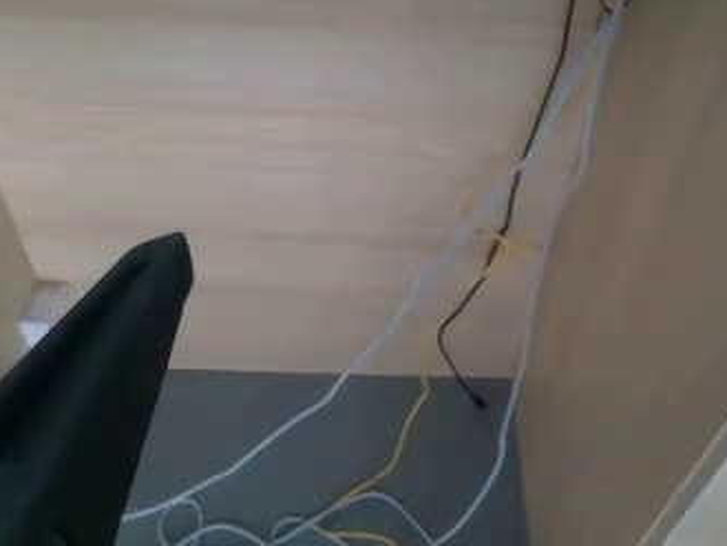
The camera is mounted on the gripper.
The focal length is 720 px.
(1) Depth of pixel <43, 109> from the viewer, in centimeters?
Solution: 90.2cm
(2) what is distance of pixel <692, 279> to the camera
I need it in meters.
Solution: 0.581m
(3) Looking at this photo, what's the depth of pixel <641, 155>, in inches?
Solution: 27.2in
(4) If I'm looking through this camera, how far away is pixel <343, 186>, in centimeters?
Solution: 95.5cm
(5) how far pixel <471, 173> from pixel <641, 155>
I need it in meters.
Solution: 0.267m
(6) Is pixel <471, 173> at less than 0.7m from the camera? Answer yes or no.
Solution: no
